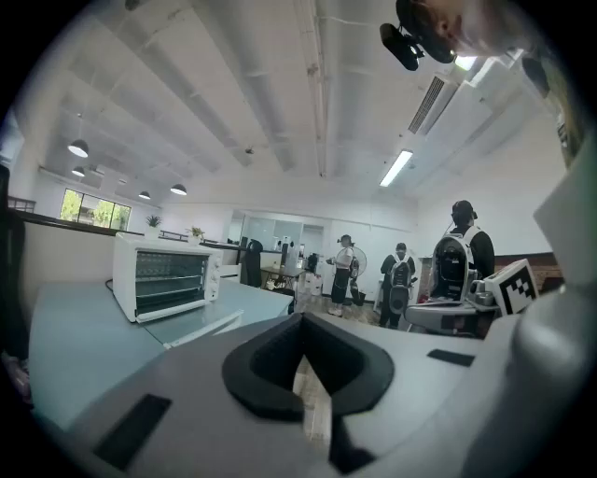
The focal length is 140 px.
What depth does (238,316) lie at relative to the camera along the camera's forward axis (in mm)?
472

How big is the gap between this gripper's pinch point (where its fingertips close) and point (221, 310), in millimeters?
640

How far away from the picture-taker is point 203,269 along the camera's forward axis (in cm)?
56.8

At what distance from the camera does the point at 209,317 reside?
467 mm

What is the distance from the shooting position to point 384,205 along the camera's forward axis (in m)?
3.590

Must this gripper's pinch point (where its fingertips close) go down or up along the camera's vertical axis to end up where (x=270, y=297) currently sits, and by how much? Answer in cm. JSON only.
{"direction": "down", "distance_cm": 32.1}

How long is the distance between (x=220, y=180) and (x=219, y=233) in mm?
1806

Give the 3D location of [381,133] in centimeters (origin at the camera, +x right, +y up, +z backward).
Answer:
(152.5, 202.3, -203.9)

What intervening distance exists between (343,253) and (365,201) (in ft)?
6.631

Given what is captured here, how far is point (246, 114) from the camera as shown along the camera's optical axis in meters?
2.179

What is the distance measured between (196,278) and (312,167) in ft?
12.970

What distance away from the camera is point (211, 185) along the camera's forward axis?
4151 millimetres

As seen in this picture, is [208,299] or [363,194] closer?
[208,299]

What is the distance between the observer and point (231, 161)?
3.699m

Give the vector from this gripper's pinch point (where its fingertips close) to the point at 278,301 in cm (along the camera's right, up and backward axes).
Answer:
(-14.9, -32.8, -75.3)

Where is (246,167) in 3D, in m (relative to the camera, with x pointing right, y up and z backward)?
(-1.731, 2.403, -4.084)

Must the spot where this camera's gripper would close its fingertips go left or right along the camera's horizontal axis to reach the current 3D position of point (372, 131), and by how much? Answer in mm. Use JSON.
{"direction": "right", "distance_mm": 1333}

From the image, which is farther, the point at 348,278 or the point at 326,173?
the point at 326,173

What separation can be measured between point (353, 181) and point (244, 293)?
404.5 centimetres

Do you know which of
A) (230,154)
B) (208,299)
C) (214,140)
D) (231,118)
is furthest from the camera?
(230,154)

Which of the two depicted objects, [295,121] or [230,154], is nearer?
[295,121]

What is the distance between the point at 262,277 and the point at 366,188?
11.943 ft

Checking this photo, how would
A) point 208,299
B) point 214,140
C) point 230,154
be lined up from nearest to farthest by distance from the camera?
1. point 208,299
2. point 214,140
3. point 230,154

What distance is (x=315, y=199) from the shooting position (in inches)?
151.22

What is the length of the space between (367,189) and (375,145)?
4.844 ft

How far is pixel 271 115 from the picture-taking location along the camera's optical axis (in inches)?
86.73

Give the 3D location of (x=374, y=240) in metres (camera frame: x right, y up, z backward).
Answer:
(2.018, 0.041, -3.585)
